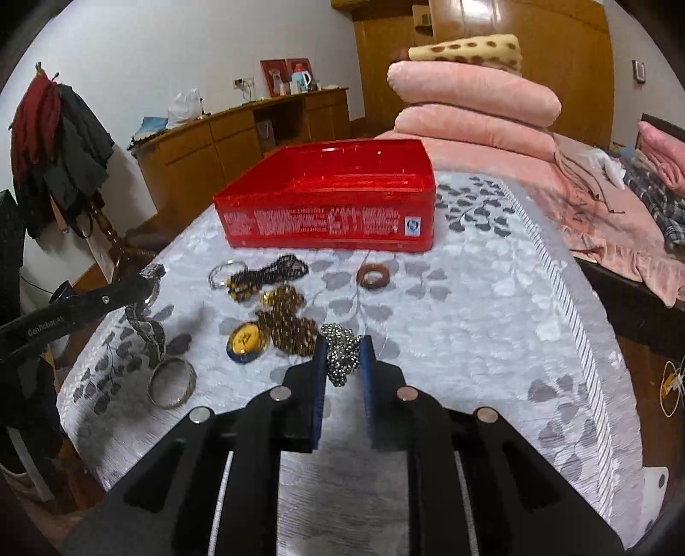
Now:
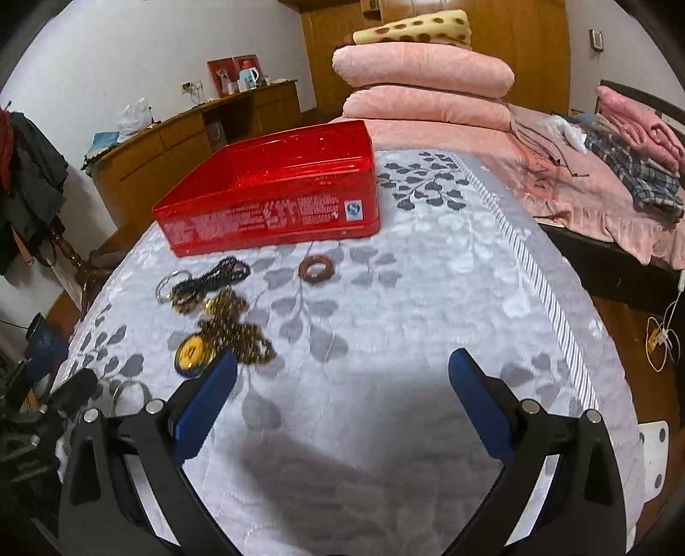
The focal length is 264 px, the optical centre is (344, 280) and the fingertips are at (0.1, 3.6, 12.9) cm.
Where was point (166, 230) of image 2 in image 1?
[225, 220]
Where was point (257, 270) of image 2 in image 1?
[315, 270]
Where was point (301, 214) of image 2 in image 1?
[363, 223]
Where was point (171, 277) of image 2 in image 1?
[224, 266]
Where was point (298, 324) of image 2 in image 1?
[354, 325]
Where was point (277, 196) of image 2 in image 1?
[342, 203]
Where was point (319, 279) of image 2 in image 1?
[375, 286]
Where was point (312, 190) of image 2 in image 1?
[377, 202]
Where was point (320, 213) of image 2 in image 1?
[381, 224]
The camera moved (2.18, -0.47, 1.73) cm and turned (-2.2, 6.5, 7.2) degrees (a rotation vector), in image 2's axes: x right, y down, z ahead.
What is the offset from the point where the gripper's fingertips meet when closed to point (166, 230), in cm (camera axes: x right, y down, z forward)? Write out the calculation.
Match in image 1: (225, 220)
Lens distortion: too large to triangulate
Estimated depth ≈ 24.4 cm
Right of the camera ≈ -20.0 cm
Down from the camera ≈ -5.6 cm
From the fingertips = (right, down, depth) - fingertips = (-20.0, -5.6, 24.4) - (0.1, 3.6, 12.9) = (-20.1, -9.2, 11.5) cm
Would the fingertips close on that exact spot? no
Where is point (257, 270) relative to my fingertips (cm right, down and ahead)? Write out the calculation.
Match in image 1: (315, 270)
Lens distortion: too large to triangulate
Estimated depth ≈ 23.6 cm
Right of the camera ≈ -8.1 cm
Down from the camera ≈ -0.9 cm
From the fingertips = (right, down, depth) - fingertips = (-8.1, -0.9, 23.6) - (0.1, 3.6, 12.9) = (-8.2, -4.5, 10.7) cm
Would the fingertips close on that exact spot? no
